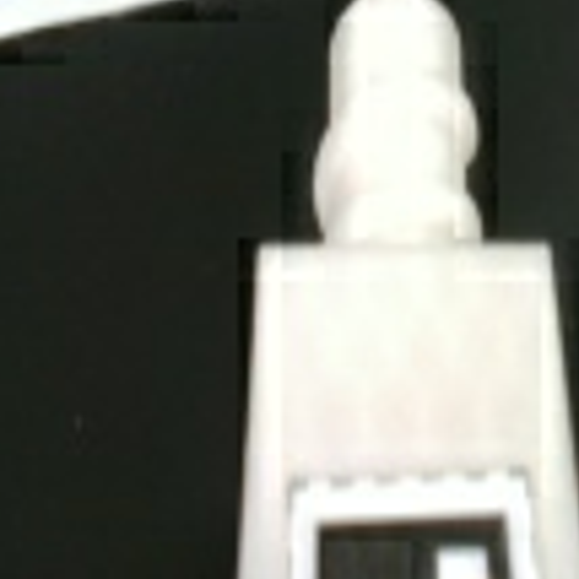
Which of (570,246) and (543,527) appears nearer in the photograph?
(543,527)

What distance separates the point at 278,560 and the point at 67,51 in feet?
0.33

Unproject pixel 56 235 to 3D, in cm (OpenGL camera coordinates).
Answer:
(-3.9, 0.5, -15.2)

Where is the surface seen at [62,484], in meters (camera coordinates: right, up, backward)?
(-0.033, -0.016, -0.133)

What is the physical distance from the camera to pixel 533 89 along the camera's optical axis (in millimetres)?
160

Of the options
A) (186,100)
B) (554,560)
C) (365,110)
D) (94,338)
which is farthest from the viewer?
(186,100)

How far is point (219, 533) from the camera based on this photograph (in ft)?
0.42

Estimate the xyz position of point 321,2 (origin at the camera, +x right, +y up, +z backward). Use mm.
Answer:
(6, 33, -173)

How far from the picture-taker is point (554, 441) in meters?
0.09

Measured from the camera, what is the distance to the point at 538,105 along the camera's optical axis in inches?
6.23

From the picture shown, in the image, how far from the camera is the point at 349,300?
9.9cm

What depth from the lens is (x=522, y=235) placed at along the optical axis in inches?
5.75

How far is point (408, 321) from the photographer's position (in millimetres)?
97

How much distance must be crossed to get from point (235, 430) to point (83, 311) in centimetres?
2.9

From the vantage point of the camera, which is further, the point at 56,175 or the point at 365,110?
the point at 56,175

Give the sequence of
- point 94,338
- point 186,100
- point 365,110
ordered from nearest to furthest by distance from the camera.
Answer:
1. point 365,110
2. point 94,338
3. point 186,100

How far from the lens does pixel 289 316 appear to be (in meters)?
0.10

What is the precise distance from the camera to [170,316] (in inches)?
5.65

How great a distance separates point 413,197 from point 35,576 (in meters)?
0.06

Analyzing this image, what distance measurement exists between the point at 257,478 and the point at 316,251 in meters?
0.02

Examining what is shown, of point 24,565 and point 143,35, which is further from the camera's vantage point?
point 143,35

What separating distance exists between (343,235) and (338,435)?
0.02 meters
